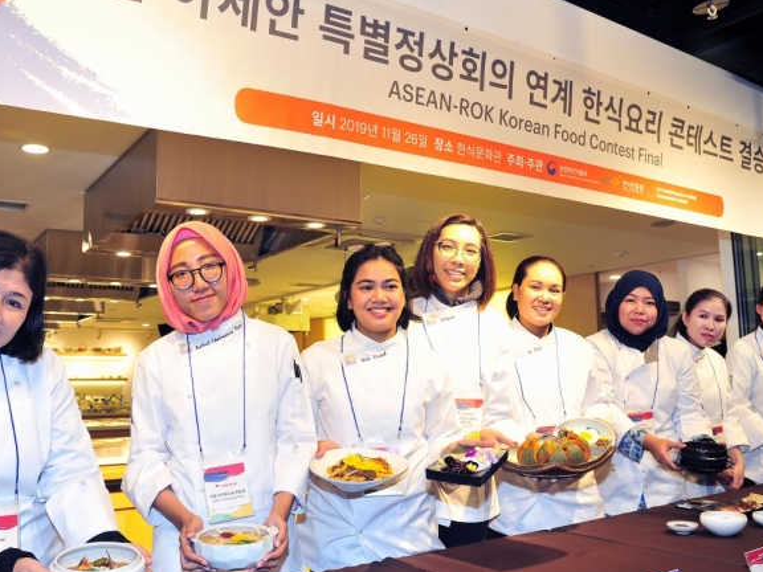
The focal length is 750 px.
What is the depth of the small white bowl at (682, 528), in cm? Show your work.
Edge pixels: (666, 524), (699, 525)
Real span: about 9.1 cm
Apparent span = sqrt((699 - 666)^2 + (525 - 524)^2) = 33 px
Distance = focal length * real span / apparent span = 750 * 9.1 / 33 = 206.8 cm
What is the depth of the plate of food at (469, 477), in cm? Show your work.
Edge pixels: (427, 467), (497, 471)
Real span: about 18.9 cm
Apparent span = sqrt((497 - 427)^2 + (471 - 467)^2) = 70 px
Distance = focal length * real span / apparent span = 750 * 18.9 / 70 = 202.5 cm
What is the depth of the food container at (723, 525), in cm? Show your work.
Edge pixels: (699, 521), (747, 521)
Real span: about 13.0 cm
Apparent span = 747 - 699 = 48 px
Distance = focal length * real span / apparent span = 750 * 13.0 / 48 = 203.1 cm
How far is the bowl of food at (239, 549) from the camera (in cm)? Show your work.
Edge pixels: (191, 541), (277, 533)
Real span: about 18.4 cm
Apparent span = sqrt((277 - 191)^2 + (541 - 533)^2) = 86 px
Distance = focal length * real span / apparent span = 750 * 18.4 / 86 = 160.5 cm
